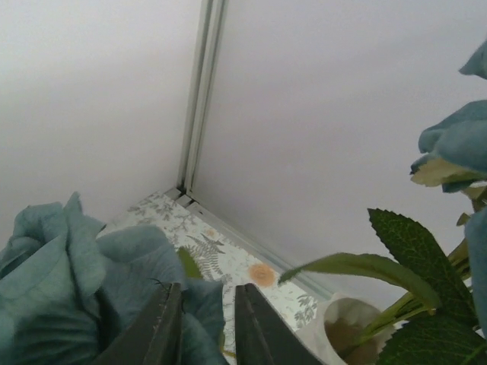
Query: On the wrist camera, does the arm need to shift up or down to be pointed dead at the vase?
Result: down
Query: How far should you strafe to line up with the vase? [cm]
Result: right: 11.6 centimetres
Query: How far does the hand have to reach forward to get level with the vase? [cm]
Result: 13.2 centimetres
